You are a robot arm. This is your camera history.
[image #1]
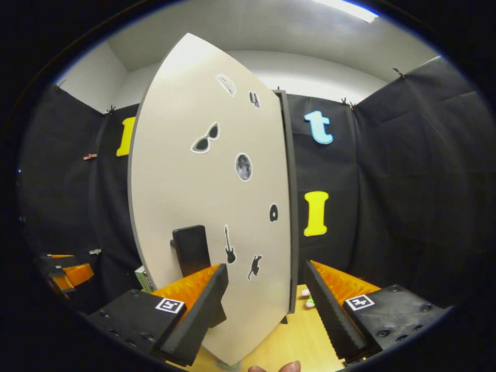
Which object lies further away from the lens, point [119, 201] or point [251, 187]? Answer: Point [119, 201]
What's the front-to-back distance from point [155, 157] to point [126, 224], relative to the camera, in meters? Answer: About 0.483 m
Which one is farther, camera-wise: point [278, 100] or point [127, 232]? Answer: Point [127, 232]
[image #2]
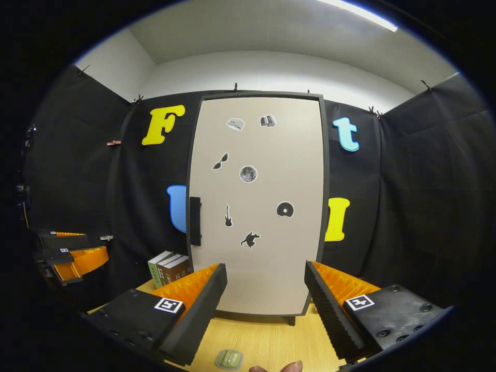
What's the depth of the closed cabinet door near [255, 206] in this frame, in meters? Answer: About 0.403 m
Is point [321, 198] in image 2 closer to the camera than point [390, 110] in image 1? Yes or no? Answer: Yes
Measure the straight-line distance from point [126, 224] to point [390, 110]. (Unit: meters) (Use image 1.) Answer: About 1.573 m
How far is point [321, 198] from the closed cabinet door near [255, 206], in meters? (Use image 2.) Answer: About 0.163 m
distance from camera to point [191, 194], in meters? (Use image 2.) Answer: About 0.433 m
